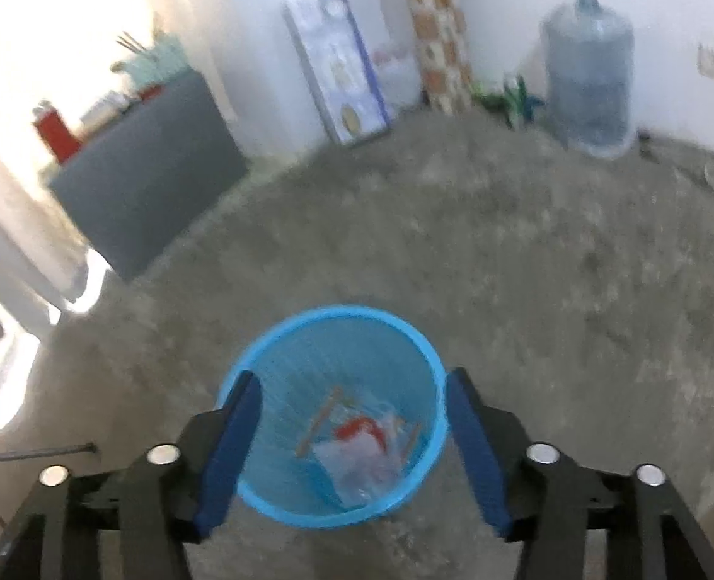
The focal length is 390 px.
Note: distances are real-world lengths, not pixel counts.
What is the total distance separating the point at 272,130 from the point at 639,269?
108.6 cm

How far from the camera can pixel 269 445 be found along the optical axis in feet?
1.40

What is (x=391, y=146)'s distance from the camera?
108.5cm

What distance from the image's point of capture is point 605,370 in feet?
1.72

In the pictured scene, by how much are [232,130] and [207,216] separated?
0.35 m

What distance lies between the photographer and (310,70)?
39.16 inches

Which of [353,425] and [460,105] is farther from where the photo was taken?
[460,105]

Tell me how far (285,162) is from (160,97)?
1.488 feet

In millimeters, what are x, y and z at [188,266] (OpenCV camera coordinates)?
(-439, -61, 945)

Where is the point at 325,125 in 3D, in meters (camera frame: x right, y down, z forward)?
(-0.101, -0.530, 1.176)

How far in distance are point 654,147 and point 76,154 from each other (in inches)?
62.60

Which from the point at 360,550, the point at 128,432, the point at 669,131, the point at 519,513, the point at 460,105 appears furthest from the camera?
the point at 460,105

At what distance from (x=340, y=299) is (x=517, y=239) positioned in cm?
37.8

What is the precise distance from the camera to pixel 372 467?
428 millimetres

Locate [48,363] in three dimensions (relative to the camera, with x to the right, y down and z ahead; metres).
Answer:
(-0.880, 0.216, 0.839)

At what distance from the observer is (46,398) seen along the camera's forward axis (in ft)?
2.48

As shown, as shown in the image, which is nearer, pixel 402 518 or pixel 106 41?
pixel 402 518

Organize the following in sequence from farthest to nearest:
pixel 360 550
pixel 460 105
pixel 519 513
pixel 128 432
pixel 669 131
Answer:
pixel 460 105 > pixel 669 131 > pixel 128 432 > pixel 360 550 > pixel 519 513

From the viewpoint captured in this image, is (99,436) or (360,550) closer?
(360,550)

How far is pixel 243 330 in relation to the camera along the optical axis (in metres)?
0.76

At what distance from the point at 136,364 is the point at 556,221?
97.5 centimetres

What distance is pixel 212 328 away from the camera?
0.78 meters

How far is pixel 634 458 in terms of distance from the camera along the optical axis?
42.3 cm
